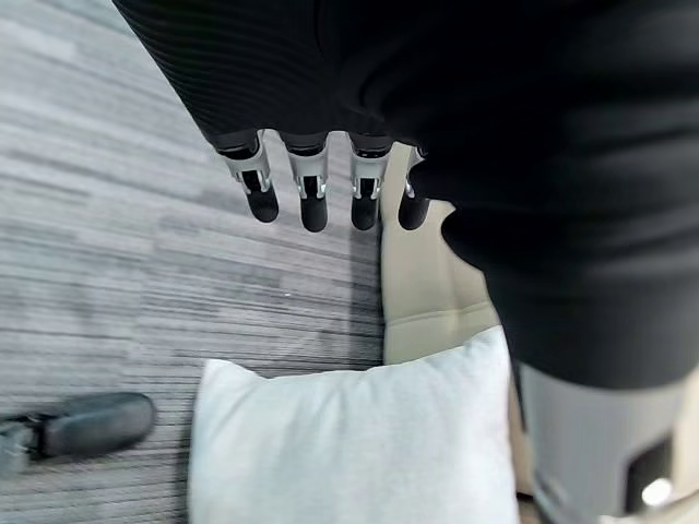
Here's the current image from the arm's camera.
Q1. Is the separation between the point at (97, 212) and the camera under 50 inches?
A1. Yes.

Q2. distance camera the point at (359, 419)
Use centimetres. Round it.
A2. The estimated depth of the point at (359, 419) from the camera is 39 centimetres.

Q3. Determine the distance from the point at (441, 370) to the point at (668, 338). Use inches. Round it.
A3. Taking depth into account, the point at (441, 370) and the point at (668, 338) are 15 inches apart.

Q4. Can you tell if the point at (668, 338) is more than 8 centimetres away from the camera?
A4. No.

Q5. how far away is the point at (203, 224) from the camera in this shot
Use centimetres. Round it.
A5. From the viewpoint of this photo, the point at (203, 224) is 60 centimetres away.

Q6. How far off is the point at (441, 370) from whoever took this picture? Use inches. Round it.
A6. The camera sees the point at (441, 370) at a depth of 16 inches.

